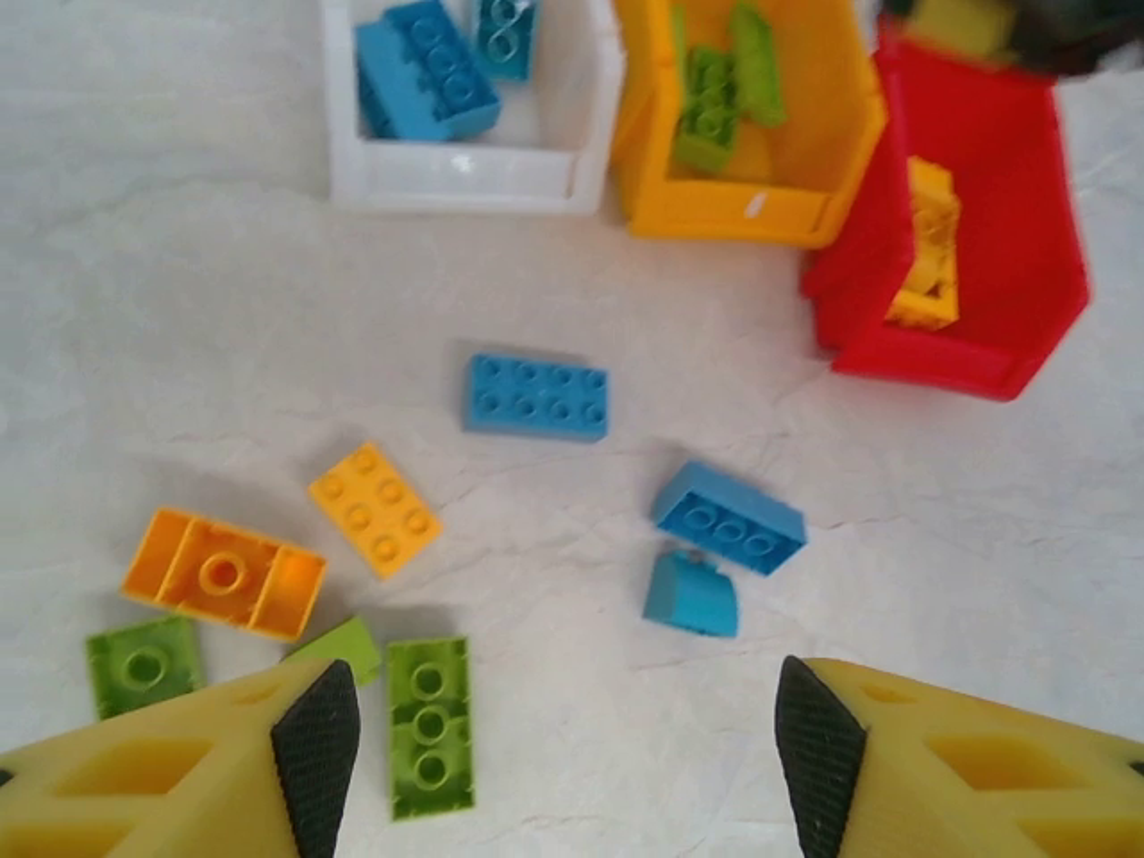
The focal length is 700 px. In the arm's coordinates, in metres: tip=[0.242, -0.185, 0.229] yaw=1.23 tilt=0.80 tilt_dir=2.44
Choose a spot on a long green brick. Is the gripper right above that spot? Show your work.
Long green brick: pixel (429, 724)
Spot straight below the gripper: (394, 655)
Error right in the image ≈ 0.014 m
Error up in the image ≈ -0.026 m
Image right, in the arm's axes = (cos(yaw), sin(yaw)) = (cos(1.23), sin(1.23)) = (0.334, 0.942)
Image up, in the arm's axes = (-sin(yaw), cos(yaw)) = (-0.942, 0.334)
Move = error right * image right + error up * image up = 0.014 * (0.334, 0.942) + (-0.026) * (-0.942, 0.334) = (0.029, 0.005) m
Target = tip + move = (0.242, -0.185) + (0.029, 0.005) = (0.271, -0.180) m
Length of the move = sqrt(0.029^2 + 0.005^2) = 0.029 m
Lined up (within 0.02 m)? 0.029 >= 0.02, so no
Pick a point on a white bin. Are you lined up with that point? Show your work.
White bin: pixel (474, 176)
Spot straight below the gripper: (394, 655)
Error right in the image ≈ 0.021 m
Error up in the image ≈ 0.201 m
Image right, in the arm's axes = (cos(yaw), sin(yaw)) = (cos(1.23), sin(1.23)) = (0.334, 0.942)
Image up, in the arm's axes = (-sin(yaw), cos(yaw)) = (-0.942, 0.334)
Move = error right * image right + error up * image up = 0.021 * (0.334, 0.942) + 0.201 * (-0.942, 0.334) = (-0.182, 0.087) m
Target = tip + move = (0.242, -0.185) + (-0.182, 0.087) = (0.060, -0.098) m
Length of the move = sqrt((-0.182)^2 + 0.087^2) = 0.202 m
Lined up (within 0.02 m)? 0.202 >= 0.02, so no
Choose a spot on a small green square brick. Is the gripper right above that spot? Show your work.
Small green square brick: pixel (143, 665)
Spot straight below the gripper: (394, 655)
Error right in the image ≈ -0.085 m
Error up in the image ≈ -0.003 m
Image right, in the arm's axes = (cos(yaw), sin(yaw)) = (cos(1.23), sin(1.23)) = (0.334, 0.942)
Image up, in the arm's axes = (-sin(yaw), cos(yaw)) = (-0.942, 0.334)
Move = error right * image right + error up * image up = -0.085 * (0.334, 0.942) + (-0.003) * (-0.942, 0.334) = (-0.026, -0.081) m
Target = tip + move = (0.242, -0.185) + (-0.026, -0.081) = (0.216, -0.266) m
Length of the move = sqrt((-0.026)^2 + (-0.081)^2) = 0.085 m
Lined up (within 0.02 m)? 0.085 >= 0.02, so no
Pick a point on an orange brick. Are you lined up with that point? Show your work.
Orange brick: pixel (224, 572)
Spot straight below the gripper: (394, 655)
Error right in the image ≈ -0.061 m
Error up in the image ≈ 0.028 m
Image right, in the arm's axes = (cos(yaw), sin(yaw)) = (cos(1.23), sin(1.23)) = (0.334, 0.942)
Image up, in the arm's axes = (-sin(yaw), cos(yaw)) = (-0.942, 0.334)
Move = error right * image right + error up * image up = -0.061 * (0.334, 0.942) + 0.028 * (-0.942, 0.334) = (-0.047, -0.048) m
Target = tip + move = (0.242, -0.185) + (-0.047, -0.048) = (0.195, -0.233) m
Length of the move = sqrt((-0.047)^2 + (-0.048)^2) = 0.067 m
Lined up (within 0.02 m)? 0.067 >= 0.02, so no
